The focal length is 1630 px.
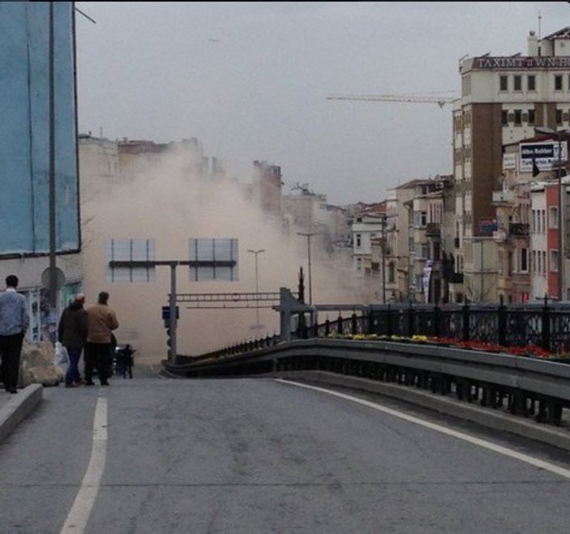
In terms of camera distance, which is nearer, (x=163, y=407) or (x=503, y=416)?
(x=503, y=416)

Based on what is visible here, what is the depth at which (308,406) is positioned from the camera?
66.5 feet

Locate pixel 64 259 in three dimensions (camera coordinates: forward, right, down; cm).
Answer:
(6769, -915, -30)

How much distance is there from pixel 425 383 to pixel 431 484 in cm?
893

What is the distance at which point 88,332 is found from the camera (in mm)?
27859

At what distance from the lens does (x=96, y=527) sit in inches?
417

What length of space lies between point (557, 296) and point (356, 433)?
56.7 metres

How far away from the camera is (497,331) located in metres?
19.3

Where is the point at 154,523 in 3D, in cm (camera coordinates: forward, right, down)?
(1070, -86, 169)

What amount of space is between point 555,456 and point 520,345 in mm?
4322

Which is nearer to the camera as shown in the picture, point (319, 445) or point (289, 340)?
point (319, 445)

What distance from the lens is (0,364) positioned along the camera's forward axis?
22797 mm

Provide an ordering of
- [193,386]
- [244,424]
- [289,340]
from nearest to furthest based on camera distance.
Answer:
[244,424] → [193,386] → [289,340]

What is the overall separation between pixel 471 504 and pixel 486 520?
70cm

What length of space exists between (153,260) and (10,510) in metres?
60.8

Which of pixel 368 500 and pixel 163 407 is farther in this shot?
pixel 163 407

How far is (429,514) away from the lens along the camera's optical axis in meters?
11.1

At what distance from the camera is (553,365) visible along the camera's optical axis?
1481 centimetres

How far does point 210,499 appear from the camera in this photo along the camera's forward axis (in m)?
11.7

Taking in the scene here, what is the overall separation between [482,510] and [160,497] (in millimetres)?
2337

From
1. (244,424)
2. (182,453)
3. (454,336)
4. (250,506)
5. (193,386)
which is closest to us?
(250,506)

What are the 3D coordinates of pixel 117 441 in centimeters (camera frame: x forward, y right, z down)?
(1559, -160, 167)

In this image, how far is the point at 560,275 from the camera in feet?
194
